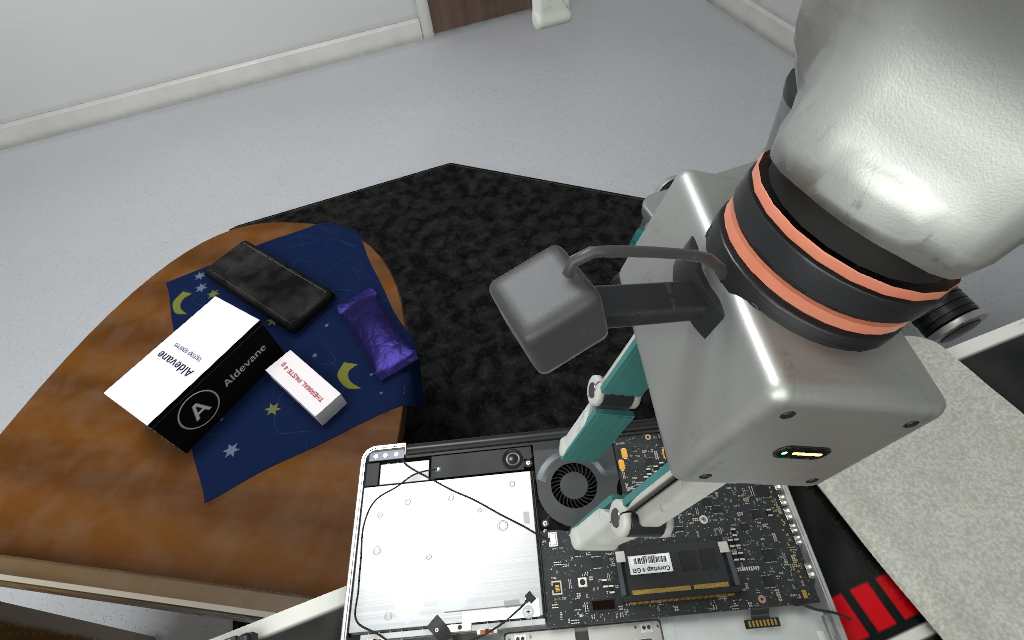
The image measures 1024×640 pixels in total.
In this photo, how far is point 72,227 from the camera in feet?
6.43

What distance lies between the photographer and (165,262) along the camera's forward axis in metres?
1.79

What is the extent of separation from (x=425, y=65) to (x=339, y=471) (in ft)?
7.33

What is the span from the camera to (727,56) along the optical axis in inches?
88.33

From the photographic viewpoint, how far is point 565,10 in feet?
1.18

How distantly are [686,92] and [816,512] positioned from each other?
2056mm

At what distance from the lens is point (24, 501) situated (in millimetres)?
722

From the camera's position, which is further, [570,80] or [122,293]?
[570,80]

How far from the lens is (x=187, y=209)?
195.7cm

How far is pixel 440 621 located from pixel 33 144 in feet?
10.00

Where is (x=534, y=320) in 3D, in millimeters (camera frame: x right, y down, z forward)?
(6, 0, 136)

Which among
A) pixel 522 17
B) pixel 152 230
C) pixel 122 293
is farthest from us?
pixel 522 17

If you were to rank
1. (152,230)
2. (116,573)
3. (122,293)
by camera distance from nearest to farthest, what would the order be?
(116,573)
(122,293)
(152,230)

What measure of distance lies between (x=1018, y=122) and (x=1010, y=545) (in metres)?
0.41

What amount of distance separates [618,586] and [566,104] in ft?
6.78

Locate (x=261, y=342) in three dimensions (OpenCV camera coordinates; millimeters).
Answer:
(-368, 33, 783)

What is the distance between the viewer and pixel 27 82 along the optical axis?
87.64 inches

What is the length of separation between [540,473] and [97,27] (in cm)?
278.2

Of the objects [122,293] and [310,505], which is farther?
[122,293]

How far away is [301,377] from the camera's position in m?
0.77

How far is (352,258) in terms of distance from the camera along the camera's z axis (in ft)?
3.12

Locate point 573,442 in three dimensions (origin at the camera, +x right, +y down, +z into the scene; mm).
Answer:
(36, 72, 312)
